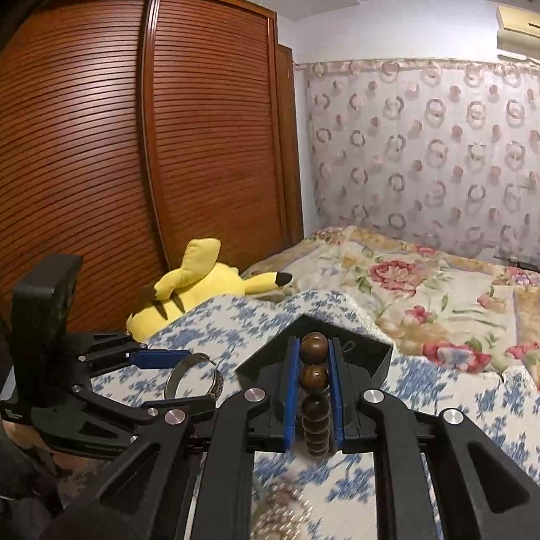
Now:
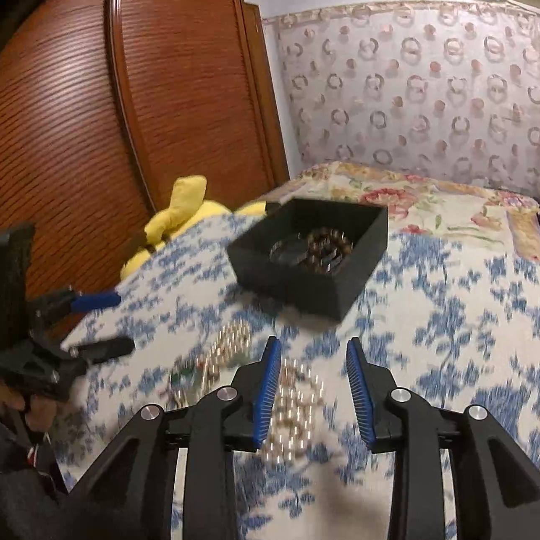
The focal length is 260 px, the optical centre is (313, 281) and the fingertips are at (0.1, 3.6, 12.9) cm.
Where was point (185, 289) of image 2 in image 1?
[193, 385]
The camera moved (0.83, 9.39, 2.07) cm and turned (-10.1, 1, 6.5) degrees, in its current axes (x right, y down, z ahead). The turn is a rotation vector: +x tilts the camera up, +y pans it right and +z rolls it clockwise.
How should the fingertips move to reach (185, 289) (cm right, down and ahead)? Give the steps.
In image 1: (193, 385)
Lens distortion: too large to triangulate
Depth ≈ 30.6 cm
Right of the camera ≈ -16.5 cm
Down from the camera ≈ 1.1 cm
Offset = (right, down, depth) - fingertips = (-16.5, 1.1, 30.6) - (0.1, 3.6, 12.9) = (-16.6, -2.5, 17.7) cm
Would closing now pinch that exact spot? no
